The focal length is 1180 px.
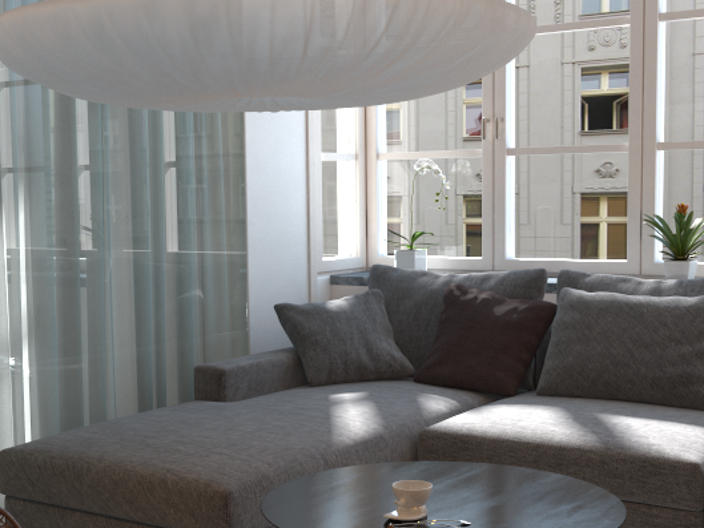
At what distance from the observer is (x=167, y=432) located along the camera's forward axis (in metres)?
3.74

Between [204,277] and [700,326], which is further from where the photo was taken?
[204,277]

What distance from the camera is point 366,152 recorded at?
5.83 meters

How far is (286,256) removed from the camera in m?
5.30

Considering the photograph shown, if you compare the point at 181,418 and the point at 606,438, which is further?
the point at 181,418

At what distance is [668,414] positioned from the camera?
13.1 ft

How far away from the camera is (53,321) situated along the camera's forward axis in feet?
13.6

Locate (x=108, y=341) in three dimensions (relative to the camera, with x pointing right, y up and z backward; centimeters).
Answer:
(-91, -29, -436)

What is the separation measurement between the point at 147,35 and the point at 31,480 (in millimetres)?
1638

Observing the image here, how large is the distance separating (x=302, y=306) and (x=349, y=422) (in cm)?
100

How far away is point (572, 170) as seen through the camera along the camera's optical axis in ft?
210

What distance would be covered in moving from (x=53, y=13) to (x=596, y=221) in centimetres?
6199

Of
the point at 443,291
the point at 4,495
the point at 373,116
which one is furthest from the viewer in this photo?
the point at 373,116

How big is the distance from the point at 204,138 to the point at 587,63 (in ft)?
199

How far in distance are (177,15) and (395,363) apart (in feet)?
8.06

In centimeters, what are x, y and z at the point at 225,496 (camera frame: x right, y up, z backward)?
(-34, -63, -317)

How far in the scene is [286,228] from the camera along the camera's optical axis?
5290mm

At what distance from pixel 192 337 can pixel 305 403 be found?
743 millimetres

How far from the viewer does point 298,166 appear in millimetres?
5356

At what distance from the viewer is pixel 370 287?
513cm

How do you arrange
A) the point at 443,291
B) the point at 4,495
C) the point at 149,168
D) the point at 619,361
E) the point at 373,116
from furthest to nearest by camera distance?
the point at 373,116
the point at 443,291
the point at 149,168
the point at 619,361
the point at 4,495

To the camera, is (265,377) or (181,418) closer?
(181,418)

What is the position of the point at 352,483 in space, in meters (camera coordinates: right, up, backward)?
(0.00, -0.55, -2.95)
